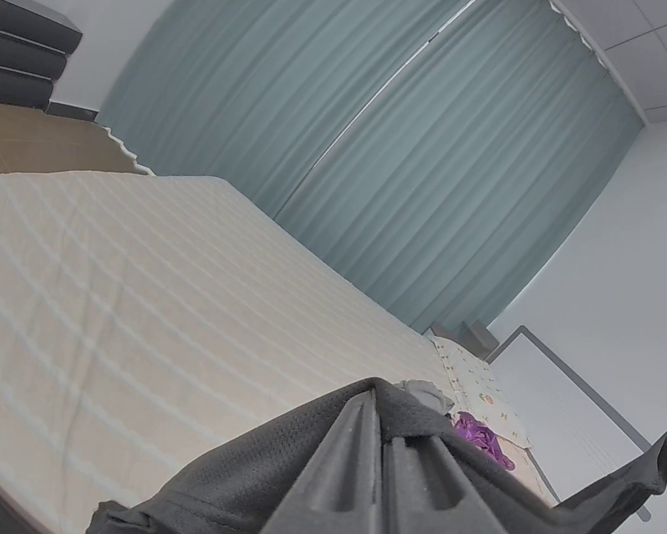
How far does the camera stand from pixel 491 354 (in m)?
1.68

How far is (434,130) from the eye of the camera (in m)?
1.60

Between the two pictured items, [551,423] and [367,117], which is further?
[367,117]

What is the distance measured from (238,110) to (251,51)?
39.7 cm

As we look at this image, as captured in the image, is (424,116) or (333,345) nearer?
(333,345)

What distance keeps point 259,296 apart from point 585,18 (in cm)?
272.4

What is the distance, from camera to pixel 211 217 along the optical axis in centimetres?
104.1

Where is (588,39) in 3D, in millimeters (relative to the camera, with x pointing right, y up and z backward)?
(1833, 1723, -1220)

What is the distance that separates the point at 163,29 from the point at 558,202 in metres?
3.12

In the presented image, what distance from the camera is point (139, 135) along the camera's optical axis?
176.4 cm

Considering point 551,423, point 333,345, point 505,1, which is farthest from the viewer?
point 505,1

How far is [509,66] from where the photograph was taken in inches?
55.82

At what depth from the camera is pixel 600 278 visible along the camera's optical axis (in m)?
1.24

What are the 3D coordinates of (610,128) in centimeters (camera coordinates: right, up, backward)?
(208.6, 106.8, -141.6)

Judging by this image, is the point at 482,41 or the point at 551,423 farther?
the point at 482,41

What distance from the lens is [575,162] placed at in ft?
5.05

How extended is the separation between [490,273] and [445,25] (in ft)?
5.68

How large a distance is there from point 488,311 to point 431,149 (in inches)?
48.78

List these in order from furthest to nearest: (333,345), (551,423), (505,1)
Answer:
(505,1), (551,423), (333,345)

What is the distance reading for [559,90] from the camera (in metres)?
1.41

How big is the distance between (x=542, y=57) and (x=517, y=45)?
0.716 ft

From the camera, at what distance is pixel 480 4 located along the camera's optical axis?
4.295 ft

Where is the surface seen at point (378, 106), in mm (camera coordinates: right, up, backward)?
(251, 986, -1594)
